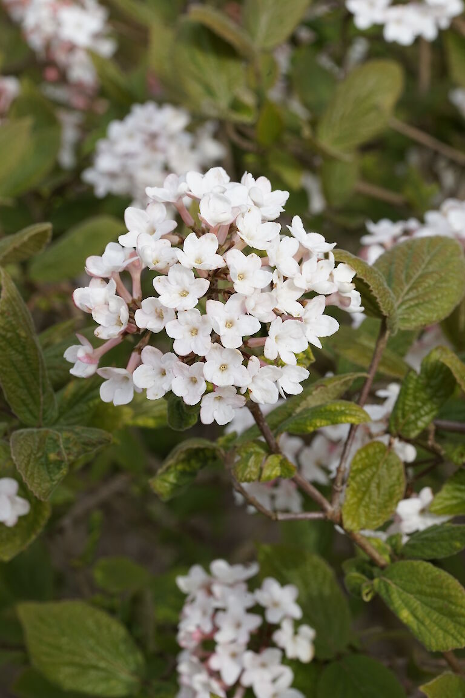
**Distance between the viburnum carlesii flower @ (180, 288) and the white flower @ (146, 223) please**
26 millimetres.

**Please tell me the depth of the twig @ (361, 403) as seen from the camera.**
316 millimetres.

**Give me the depth of the point at (36, 386).**
313 millimetres.

**Can you tell if the white flower @ (146, 223) is more than 600 millimetres away from the camera?**
Nope.

**In terms of distance to the camera, which is greater: the point at (274, 311) or the point at (361, 342)?**
The point at (361, 342).

**i need the depth for the viburnum carlesii flower @ (180, 288)**
272 millimetres.

**From where this photo was taken, how far away is the green leaf @ (305, 400)?**
307 millimetres.

